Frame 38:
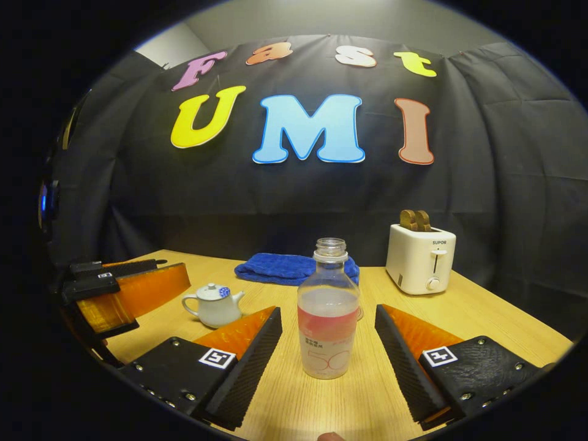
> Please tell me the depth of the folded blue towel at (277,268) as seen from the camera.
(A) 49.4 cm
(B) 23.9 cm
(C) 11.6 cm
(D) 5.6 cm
A
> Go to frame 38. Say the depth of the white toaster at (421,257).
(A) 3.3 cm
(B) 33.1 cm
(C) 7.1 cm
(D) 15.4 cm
B
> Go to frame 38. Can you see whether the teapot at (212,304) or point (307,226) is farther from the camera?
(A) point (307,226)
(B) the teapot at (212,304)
A
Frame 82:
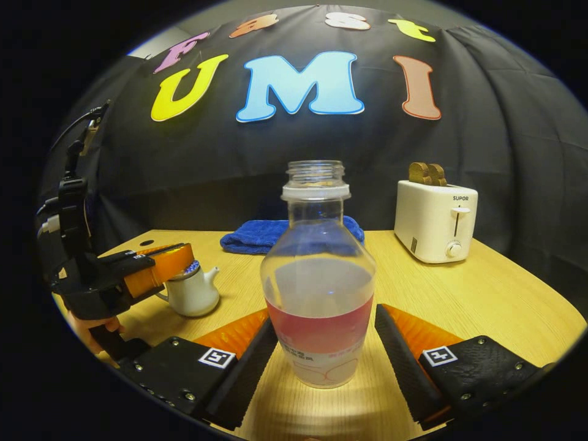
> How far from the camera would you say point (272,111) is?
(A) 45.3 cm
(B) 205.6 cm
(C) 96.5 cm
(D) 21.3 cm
A
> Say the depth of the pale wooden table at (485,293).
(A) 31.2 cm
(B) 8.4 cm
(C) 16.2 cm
C
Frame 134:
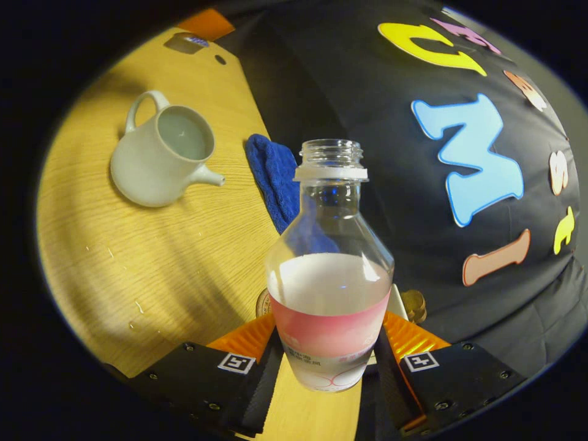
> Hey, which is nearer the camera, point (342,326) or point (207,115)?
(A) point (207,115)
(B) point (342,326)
B
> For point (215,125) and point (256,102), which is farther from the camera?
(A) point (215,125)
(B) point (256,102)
B
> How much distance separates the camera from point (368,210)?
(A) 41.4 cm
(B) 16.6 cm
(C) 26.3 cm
A
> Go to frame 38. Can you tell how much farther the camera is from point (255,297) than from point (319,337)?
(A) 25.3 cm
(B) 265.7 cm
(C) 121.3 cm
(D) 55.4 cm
A
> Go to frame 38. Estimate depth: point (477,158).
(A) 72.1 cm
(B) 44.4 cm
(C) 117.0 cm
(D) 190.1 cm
B
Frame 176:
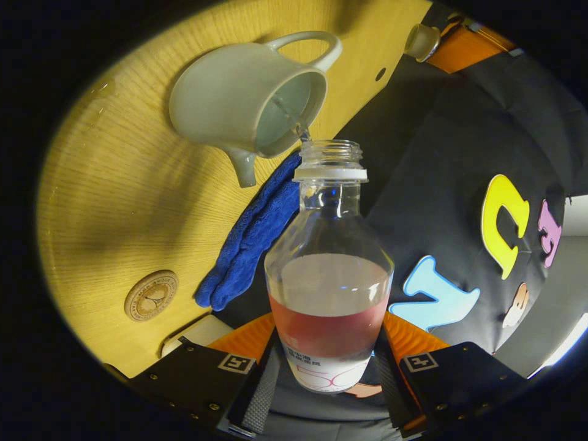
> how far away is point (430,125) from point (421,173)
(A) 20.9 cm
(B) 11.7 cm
A
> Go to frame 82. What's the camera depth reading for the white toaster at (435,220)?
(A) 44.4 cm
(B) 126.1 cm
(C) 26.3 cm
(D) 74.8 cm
C
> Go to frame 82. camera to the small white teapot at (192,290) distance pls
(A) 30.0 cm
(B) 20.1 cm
B
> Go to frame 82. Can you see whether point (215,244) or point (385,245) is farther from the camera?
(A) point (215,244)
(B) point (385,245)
A
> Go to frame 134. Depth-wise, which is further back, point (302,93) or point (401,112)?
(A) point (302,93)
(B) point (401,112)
A
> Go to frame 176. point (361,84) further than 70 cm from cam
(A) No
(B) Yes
A
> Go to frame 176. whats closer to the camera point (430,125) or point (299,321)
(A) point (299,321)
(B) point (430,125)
A
